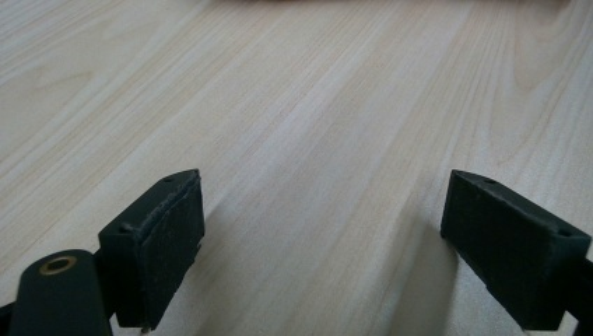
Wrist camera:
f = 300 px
1. Can you tell if the spot at pixel (473, 206) is closer to the camera than the spot at pixel (160, 143)? Reply YES or NO.
YES
2. So how far away from us is the spot at pixel (562, 44) in this picture, in centimetres?
14.8 cm
3. Measure how far the spot at pixel (473, 206) and the spot at pixel (150, 20) are from each other. In centimetres, please.
16.7 cm
